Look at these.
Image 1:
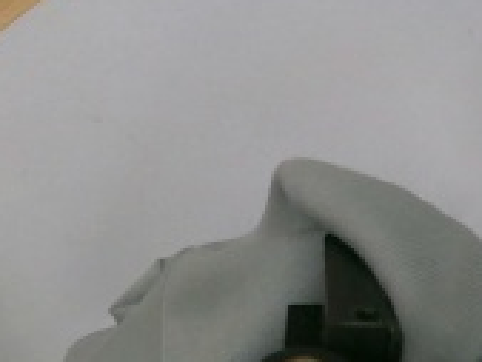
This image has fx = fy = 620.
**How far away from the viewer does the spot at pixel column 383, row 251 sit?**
3.5 inches

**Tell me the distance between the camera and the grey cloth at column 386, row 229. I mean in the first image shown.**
3.6 inches

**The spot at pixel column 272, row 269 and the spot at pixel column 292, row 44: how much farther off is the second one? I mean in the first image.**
12.4 inches

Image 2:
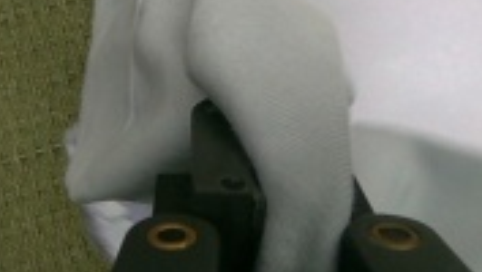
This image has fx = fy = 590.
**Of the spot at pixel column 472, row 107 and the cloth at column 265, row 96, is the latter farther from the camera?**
No

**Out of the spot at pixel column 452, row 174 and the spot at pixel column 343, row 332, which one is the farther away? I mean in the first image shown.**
The spot at pixel column 452, row 174

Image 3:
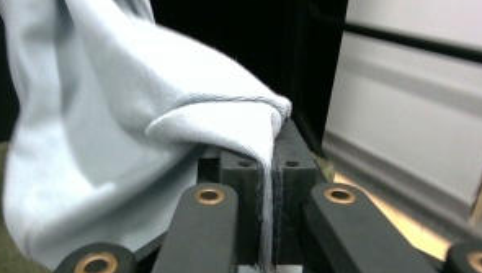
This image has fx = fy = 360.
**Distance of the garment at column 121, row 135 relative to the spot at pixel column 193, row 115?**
2.9 inches

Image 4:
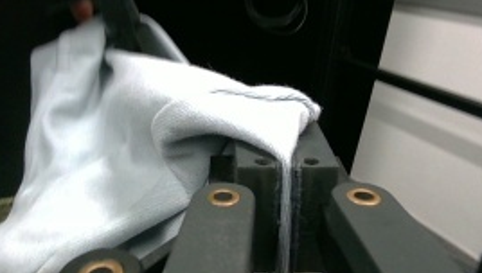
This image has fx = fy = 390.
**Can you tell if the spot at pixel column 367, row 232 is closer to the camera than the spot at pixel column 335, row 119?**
Yes

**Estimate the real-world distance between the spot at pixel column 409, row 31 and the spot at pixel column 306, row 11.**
15.6 inches

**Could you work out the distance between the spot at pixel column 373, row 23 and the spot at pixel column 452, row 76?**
13.0 inches

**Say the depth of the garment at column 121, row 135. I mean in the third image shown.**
6.4 inches

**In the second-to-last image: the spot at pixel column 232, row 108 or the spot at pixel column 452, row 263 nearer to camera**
The spot at pixel column 452, row 263

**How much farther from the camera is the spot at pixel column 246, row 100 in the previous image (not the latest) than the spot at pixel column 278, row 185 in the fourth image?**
0.9 inches

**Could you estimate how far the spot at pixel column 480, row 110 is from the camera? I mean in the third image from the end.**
17.8 inches

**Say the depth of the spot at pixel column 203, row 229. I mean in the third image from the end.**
2.9 inches

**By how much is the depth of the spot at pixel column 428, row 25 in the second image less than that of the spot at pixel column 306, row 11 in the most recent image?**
39.9 inches

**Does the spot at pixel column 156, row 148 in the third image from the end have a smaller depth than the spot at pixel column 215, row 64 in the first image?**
Yes

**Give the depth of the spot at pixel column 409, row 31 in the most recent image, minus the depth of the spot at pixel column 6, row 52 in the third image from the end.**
41.7 inches

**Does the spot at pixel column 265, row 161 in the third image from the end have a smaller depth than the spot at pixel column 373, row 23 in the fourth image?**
Yes

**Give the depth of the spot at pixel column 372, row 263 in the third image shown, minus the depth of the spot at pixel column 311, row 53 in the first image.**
-15.2 inches

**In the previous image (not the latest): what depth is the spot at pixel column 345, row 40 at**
64.1 inches

